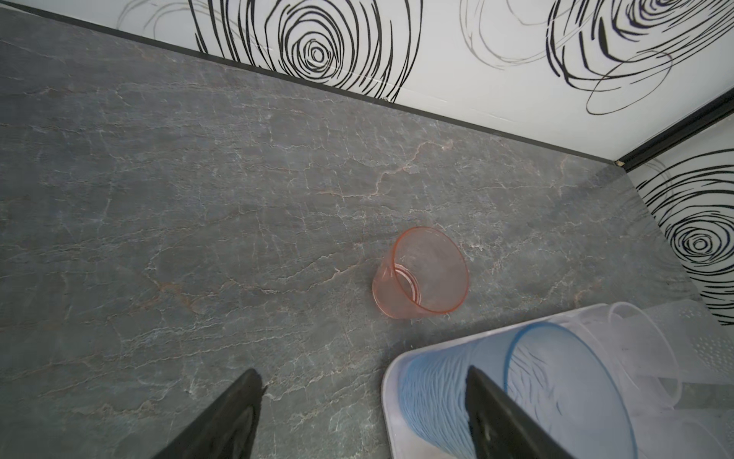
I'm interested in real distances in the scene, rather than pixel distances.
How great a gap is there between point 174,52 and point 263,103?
123 mm

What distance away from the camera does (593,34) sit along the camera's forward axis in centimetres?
39.8

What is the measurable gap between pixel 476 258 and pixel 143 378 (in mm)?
357

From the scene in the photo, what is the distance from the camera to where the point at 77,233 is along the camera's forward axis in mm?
216

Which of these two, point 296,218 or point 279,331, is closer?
point 279,331

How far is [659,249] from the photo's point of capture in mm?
502

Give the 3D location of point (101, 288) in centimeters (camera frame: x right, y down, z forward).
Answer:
(-21.2, 4.2, 20.6)

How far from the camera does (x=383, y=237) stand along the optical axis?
0.312 metres

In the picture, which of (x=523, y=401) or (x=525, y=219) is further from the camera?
(x=525, y=219)

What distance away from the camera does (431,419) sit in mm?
183

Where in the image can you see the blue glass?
(499, 378)

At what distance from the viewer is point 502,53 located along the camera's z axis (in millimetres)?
412

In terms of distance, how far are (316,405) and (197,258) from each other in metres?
0.163

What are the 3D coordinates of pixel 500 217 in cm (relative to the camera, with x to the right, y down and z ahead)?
(20.9, -2.2, 39.5)

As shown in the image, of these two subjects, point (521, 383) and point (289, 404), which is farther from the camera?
point (289, 404)

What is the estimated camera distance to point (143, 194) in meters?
0.246

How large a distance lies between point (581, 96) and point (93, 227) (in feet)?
2.406

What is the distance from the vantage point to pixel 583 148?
0.595 meters
